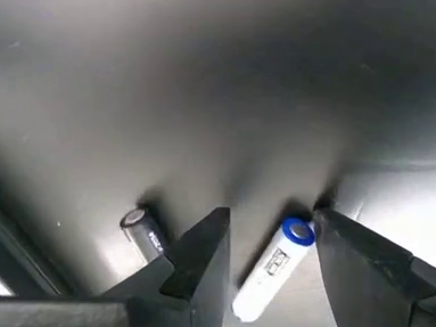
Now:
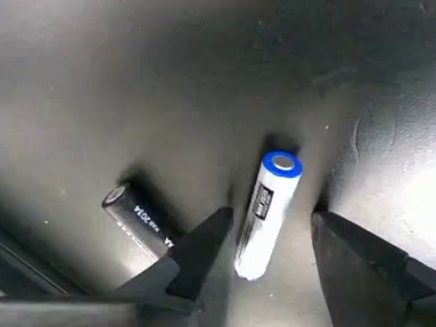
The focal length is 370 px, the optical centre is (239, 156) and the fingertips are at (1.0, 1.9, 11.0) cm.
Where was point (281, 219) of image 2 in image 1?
[286, 277]
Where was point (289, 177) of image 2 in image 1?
[303, 245]
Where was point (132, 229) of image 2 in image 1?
[143, 250]
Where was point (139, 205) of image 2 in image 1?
[154, 232]
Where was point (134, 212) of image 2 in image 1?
[148, 237]
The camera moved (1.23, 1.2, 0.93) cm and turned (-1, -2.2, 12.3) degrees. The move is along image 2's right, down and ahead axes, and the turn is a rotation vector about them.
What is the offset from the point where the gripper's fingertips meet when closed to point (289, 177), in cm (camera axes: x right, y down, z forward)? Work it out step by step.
Same point in image 1: (303, 245)
Lens distortion: small
Without the rotation = (303, 245) rotated by (1, 2.2, -12.3) degrees = (334, 222)
Shift in x = 334 - 289 = 45 px
Pixels from centre = 334 - 239 = 95 px
Depth = (focal length * move right - pixels from centre * move ahead) / shift = (370 * 1.23 - 95 * 0.93) / 45 = (455.1 - 88.35) / 45 = 366.75 / 45 = 8.2 cm
Right of the camera = (x - centre x) * depth / focal length = (289 - 239) * 8.2 / 370 = 1.1 cm
Down from the camera = (y - centre y) * depth / focal length = (177 - 156) * 8.2 / 370 = 0.5 cm
Offset = (right, down, depth) - fingertips = (1.1, 0.5, 8.2) - (1.0, 1.9, 11.0) = (0.1, -1.4, -2.8) cm
If I closed now, would that point be between the fingertips? no
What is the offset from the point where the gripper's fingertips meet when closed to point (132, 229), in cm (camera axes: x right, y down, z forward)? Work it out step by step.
Same point in image 1: (143, 250)
Lens distortion: small
Without the rotation = (143, 250) rotated by (1, 2.2, -12.3) degrees = (179, 259)
Shift in x = 179 - 132 = 47 px
Pixels from centre = 179 - 239 = -60 px
Depth = (focal length * move right - pixels from centre * move ahead) / shift = (370 * 1.23 - (-60) * 0.93) / 47 = (455.1 - (-55.8)) / 47 = 510.9 / 47 = 10.9 cm
Right of the camera = (x - centre x) * depth / focal length = (132 - 239) * 10.9 / 370 = -3.2 cm
Down from the camera = (y - centre y) * depth / focal length = (229 - 156) * 10.9 / 370 = 2.2 cm
Offset = (right, down, depth) - fingertips = (-3.2, 2.2, 10.9) - (1.0, 1.9, 11.0) = (-4.2, 0.3, -0.1) cm
If I closed now, would that point be between the fingertips? maybe
